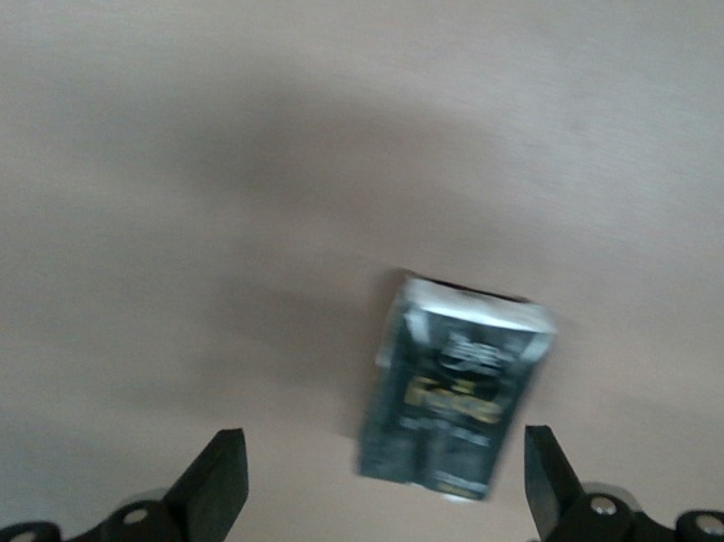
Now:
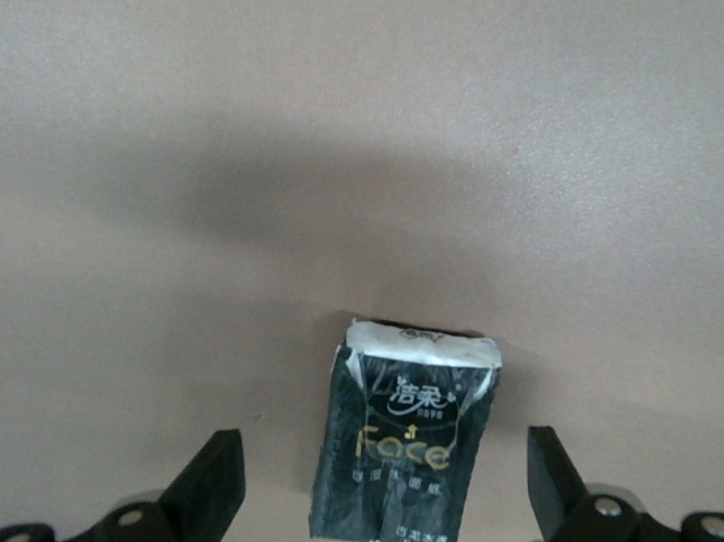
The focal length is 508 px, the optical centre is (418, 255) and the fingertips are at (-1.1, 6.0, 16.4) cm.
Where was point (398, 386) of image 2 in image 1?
[451, 342]
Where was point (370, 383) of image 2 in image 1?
[426, 337]
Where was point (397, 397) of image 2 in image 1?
[450, 352]
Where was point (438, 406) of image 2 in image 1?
[493, 365]
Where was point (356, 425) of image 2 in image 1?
[407, 375]
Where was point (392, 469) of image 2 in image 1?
[440, 419]
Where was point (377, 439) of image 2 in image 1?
[428, 390]
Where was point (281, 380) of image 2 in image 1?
[335, 329]
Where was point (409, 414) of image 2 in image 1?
[462, 369]
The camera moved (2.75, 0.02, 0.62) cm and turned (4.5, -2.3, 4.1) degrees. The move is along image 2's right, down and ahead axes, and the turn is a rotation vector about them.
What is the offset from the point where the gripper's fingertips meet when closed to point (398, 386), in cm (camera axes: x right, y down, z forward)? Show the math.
Same point in image 1: (451, 342)
Lens distortion: small
With the camera's turn undone = (451, 342) rotated by (-4.5, 2.3, -4.1) degrees = (480, 381)
Disparity in x = 480 - 398 = 82 px
Pixels from centre = 480 - 418 = 62 px
Depth = (focal length * move right - pixels from centre * move ahead) / disparity = (508 * 2.75 - 62 * 0.62) / 82 = (1397 - 38.44) / 82 = 1358.56 / 82 = 16.6 cm
Right of the camera = (x - centre x) * depth / focal length = (398 - 418) * 16.6 / 508 = -0.7 cm
Down from the camera = (y - centre y) * depth / focal length = (386 - 255) * 16.6 / 508 = 4.3 cm
From the fingertips = (right, down, depth) - fingertips = (-0.7, 4.3, 16.6) - (-1.1, 6.0, 16.4) = (0.4, -1.7, 0.2) cm
Between the fingers? maybe
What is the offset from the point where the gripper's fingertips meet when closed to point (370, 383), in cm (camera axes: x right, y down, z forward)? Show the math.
Same point in image 1: (426, 337)
Lens distortion: small
With the camera's turn undone = (426, 337) rotated by (-4.5, 2.3, -4.1) degrees = (454, 377)
Disparity in x = 454 - 370 = 84 px
Pixels from centre = 454 - 418 = 36 px
Depth = (focal length * move right - pixels from centre * move ahead) / disparity = (508 * 2.75 - 36 * 0.62) / 84 = (1397 - 22.32) / 84 = 1374.68 / 84 = 16.4 cm
Right of the camera = (x - centre x) * depth / focal length = (370 - 418) * 16.4 / 508 = -1.5 cm
Down from the camera = (y - centre y) * depth / focal length = (383 - 255) * 16.4 / 508 = 4.1 cm
From the fingertips = (right, down, depth) - fingertips = (-1.5, 4.1, 16.4) - (-1.1, 6.0, 16.4) = (-0.4, -1.9, 0.0) cm
Between the fingers? no
